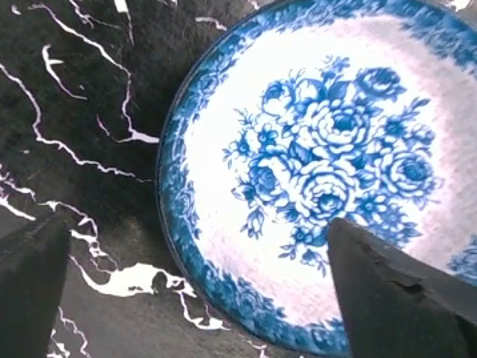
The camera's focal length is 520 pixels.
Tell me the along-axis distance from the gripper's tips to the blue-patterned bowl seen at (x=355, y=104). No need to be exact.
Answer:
6 centimetres.
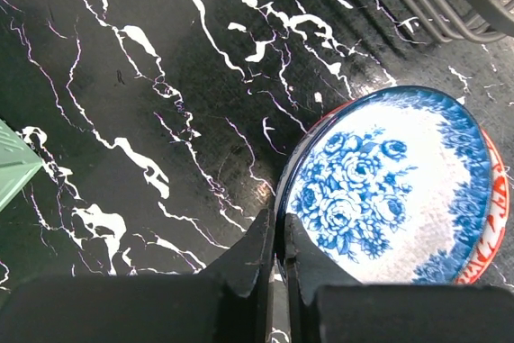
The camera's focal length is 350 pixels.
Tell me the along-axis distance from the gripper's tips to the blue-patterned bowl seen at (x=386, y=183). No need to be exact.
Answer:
4 centimetres.
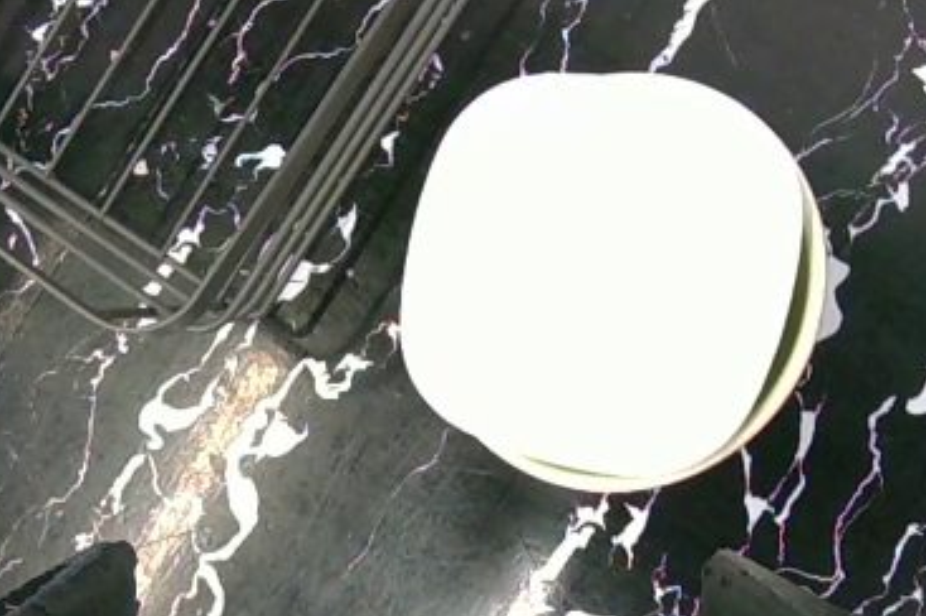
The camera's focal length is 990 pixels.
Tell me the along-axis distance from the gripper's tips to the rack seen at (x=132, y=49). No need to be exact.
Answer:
30 centimetres.
